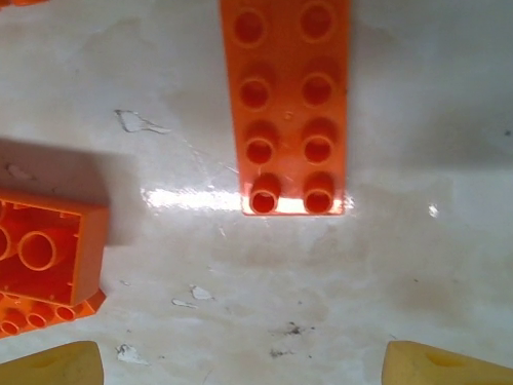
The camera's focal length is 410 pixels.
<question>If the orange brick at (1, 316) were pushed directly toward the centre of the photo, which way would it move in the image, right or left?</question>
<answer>right</answer>
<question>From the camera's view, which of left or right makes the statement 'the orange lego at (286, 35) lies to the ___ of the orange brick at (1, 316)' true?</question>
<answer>right</answer>
